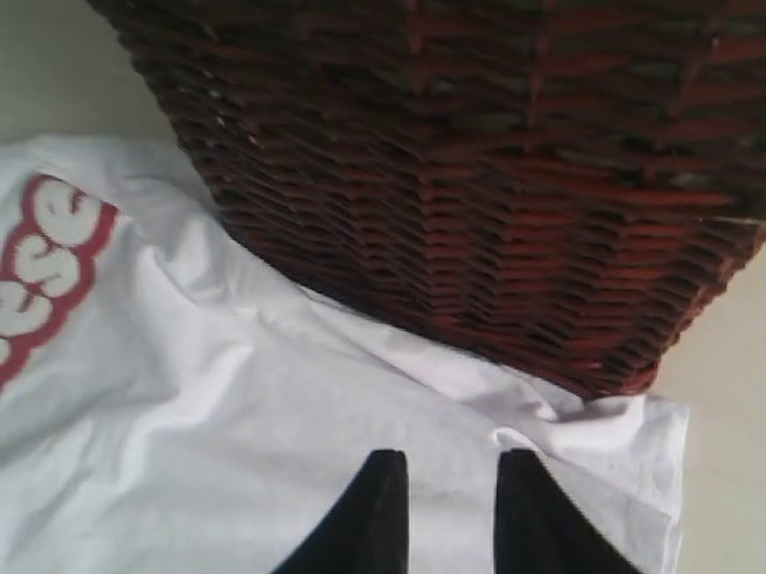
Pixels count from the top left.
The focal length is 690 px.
For a straight-on approach to the basket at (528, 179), shift the end effector 1.1 inches to the right and 1.2 inches up.
